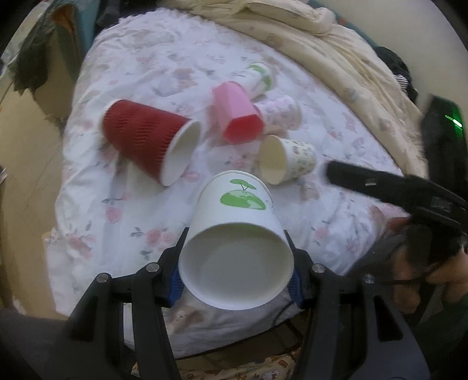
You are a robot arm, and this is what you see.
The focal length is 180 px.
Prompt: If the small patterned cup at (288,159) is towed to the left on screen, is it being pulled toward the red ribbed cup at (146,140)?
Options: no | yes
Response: yes

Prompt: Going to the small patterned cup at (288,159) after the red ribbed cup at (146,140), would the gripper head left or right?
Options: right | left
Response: right

